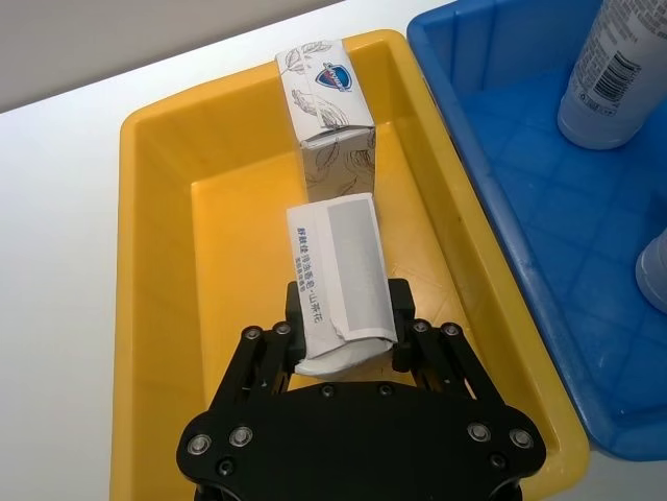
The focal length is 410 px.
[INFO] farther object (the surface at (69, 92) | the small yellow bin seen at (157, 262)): the surface at (69, 92)
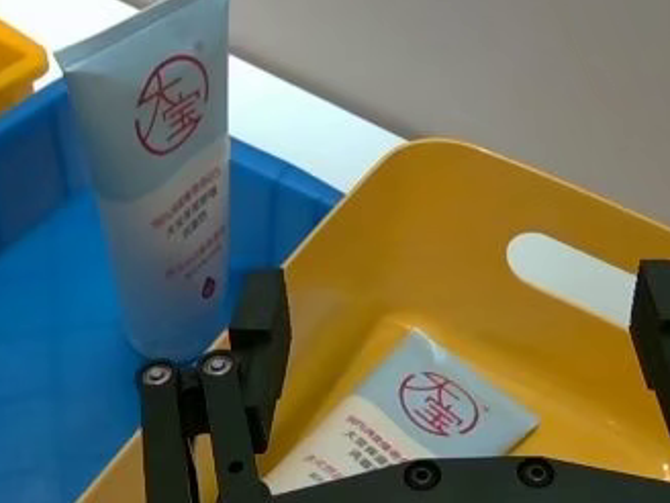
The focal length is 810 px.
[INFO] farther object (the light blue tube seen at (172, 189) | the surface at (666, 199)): the surface at (666, 199)
